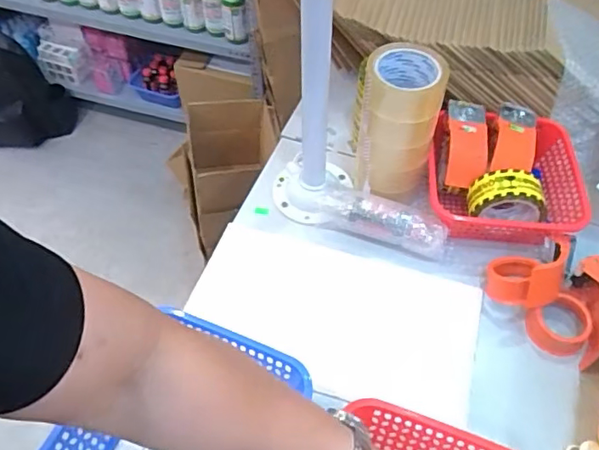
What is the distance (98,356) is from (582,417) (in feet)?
1.864

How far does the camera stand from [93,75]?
187.9cm

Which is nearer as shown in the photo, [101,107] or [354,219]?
[354,219]

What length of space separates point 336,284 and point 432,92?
0.305 metres

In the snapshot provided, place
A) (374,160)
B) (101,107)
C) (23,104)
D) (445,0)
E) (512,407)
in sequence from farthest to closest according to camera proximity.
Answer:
(101,107), (23,104), (445,0), (374,160), (512,407)

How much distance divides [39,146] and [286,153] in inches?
57.34

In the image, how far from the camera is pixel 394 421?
574 mm

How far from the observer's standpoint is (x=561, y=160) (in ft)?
2.712

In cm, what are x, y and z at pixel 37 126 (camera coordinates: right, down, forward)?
(-87.0, -33.2, 186.3)

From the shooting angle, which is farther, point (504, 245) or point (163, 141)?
point (163, 141)

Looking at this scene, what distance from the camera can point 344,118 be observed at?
934 millimetres

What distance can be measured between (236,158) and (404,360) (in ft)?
1.826

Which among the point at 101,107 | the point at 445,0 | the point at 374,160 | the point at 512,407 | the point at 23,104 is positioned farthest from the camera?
the point at 101,107

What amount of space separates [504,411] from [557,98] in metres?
0.497

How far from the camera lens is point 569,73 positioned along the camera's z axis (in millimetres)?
810

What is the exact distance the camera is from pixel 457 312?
0.730 m

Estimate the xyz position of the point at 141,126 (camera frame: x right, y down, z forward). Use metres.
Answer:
(-0.554, -0.350, 1.941)

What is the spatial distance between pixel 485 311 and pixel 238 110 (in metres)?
0.649

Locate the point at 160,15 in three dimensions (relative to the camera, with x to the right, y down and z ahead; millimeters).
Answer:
(-402, -608, 1586)

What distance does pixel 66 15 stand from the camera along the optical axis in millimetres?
1708

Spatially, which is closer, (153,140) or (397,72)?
(397,72)

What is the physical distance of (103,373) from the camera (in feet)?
1.099

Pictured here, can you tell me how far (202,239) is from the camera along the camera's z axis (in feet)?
3.529
